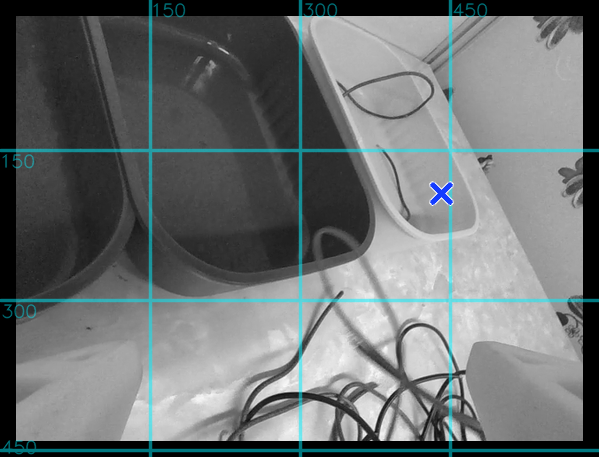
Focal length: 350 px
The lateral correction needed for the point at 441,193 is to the right.
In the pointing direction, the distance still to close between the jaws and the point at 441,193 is 28.9 centimetres.
